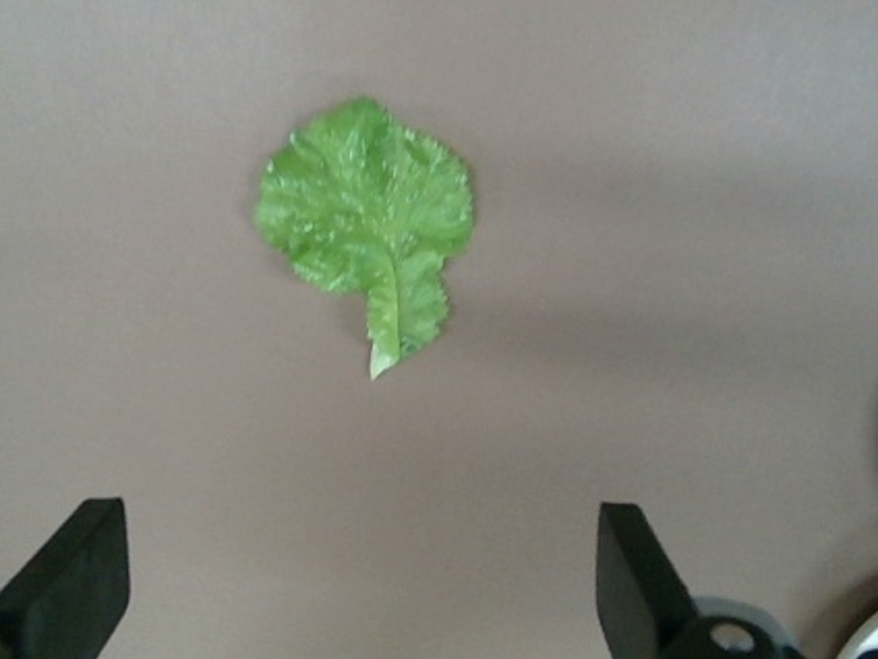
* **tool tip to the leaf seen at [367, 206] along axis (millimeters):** 325
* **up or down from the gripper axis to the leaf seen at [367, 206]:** up
